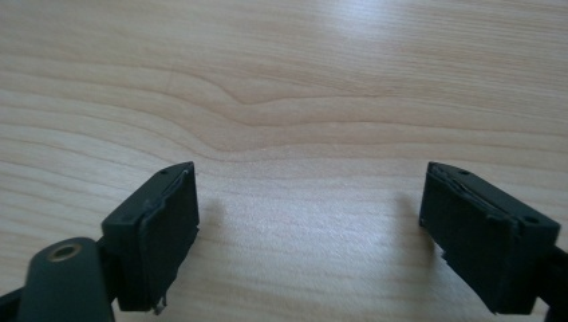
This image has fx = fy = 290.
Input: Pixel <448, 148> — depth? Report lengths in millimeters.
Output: About 118 mm.
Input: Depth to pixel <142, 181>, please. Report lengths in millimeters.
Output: About 114 mm.
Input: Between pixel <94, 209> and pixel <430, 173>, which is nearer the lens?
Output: Pixel <430, 173>.
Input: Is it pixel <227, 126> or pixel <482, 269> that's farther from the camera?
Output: Pixel <227, 126>.
